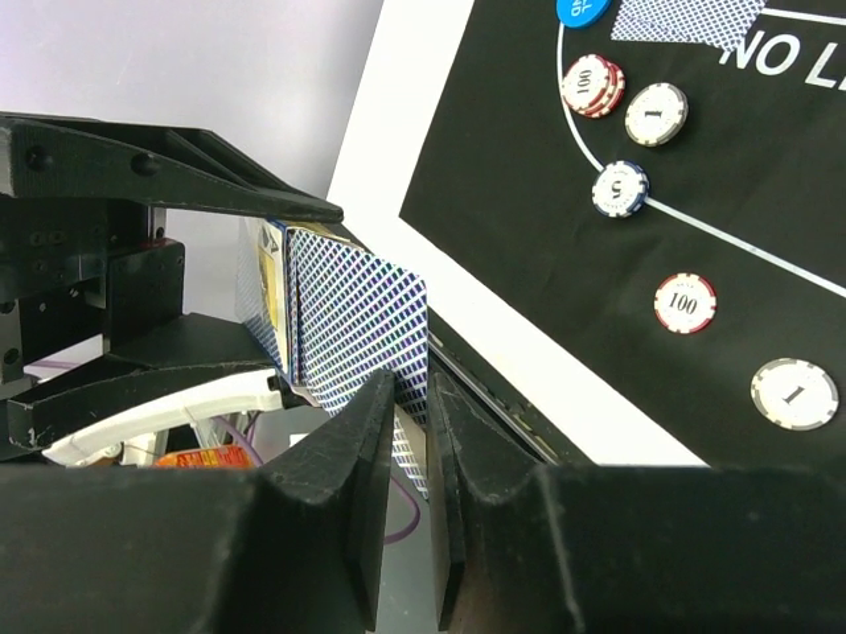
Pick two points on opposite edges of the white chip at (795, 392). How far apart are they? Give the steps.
Real span ~ 4.0 cm
Edges: (795, 359), (795, 429)
Apparent span = 429 - 359 = 70 px
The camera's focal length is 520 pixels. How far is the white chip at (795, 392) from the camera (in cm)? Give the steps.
Depth = focal length * real span / apparent span = 520 * 4.0 / 70 = 29.7 cm
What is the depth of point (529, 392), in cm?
44.8
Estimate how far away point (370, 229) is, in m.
0.64
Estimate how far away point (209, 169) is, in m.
0.22
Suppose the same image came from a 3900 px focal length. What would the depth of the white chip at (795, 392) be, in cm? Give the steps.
Depth = focal length * real span / apparent span = 3900 * 4.0 / 70 = 222.9 cm
